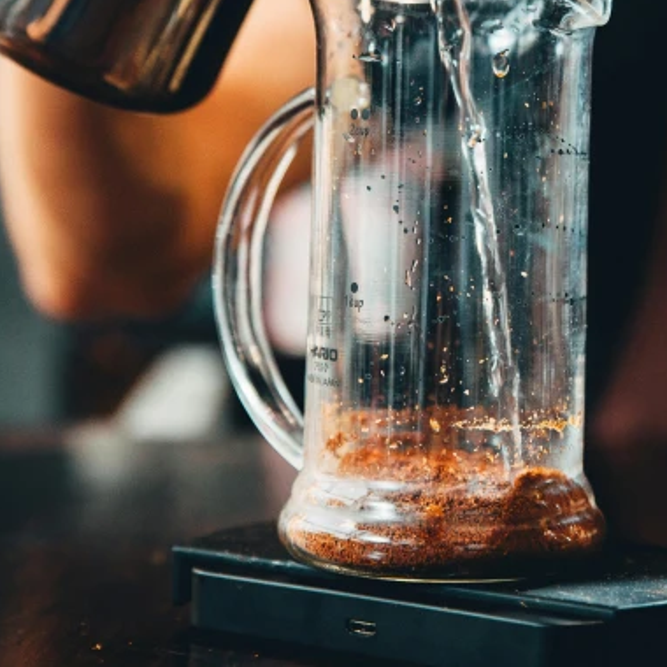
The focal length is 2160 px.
25 cm: is the glass measuring pitcher farther than that from the camera? Reply YES or NO.
YES.
80 cm: is the spot at pixel <336, 471> farther than that from the camera? Reply YES or NO.
NO.
80 cm: is the pitcher handle near <248, 278> farther than that from the camera? Reply YES or NO.
NO.
30 cm: is the spot at pixel <367, 64> farther than that from the camera? Reply YES or NO.
YES.
100 cm: is the spot at pixel <372, 279> farther than that from the camera? Reply YES or NO.
NO.
40 cm: is the spot at pixel <190, 72> farther than that from the camera? Reply YES or NO.
YES.
